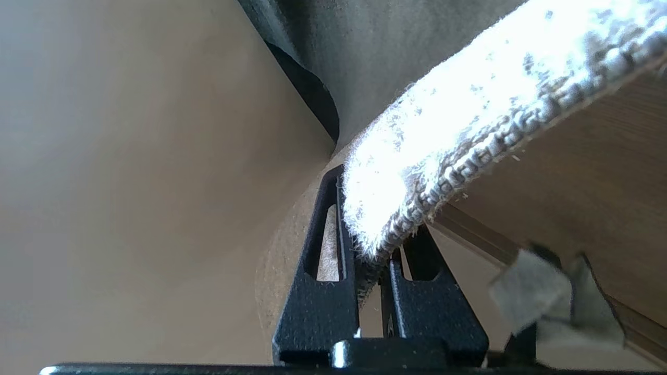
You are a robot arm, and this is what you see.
Distance of point (10,45) from the lens?
Approximately 19.4 centimeters.
Distance of point (68,329) from the lens?
Approximately 30.9 centimeters.
Distance of point (541,324) from the lens?
Approximately 49.7 centimeters.
Distance of point (53,14) from the lens?
Approximately 19.9 centimeters.
